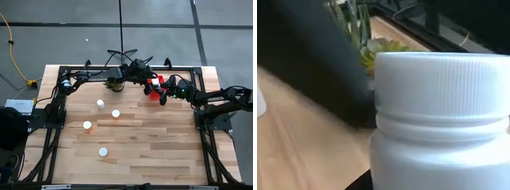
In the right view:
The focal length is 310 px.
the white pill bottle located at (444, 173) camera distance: 7 cm
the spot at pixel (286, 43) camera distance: 6 cm
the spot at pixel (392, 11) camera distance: 63 cm
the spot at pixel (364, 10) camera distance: 36 cm
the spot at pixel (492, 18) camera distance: 10 cm
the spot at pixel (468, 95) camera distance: 7 cm
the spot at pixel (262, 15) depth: 6 cm
